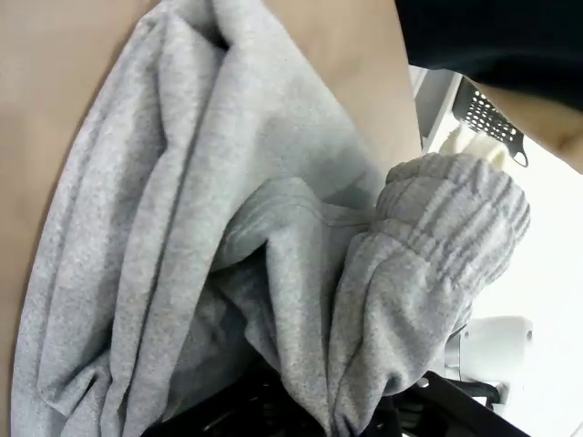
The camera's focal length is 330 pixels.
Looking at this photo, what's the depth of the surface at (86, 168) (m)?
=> 0.062 metres
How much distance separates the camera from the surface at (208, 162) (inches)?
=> 2.6 inches
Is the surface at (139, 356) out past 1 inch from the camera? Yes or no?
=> Yes
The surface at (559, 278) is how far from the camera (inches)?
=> 48.1 inches
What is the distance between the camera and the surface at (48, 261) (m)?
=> 0.064 metres
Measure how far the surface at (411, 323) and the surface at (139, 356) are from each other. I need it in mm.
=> 68 millimetres
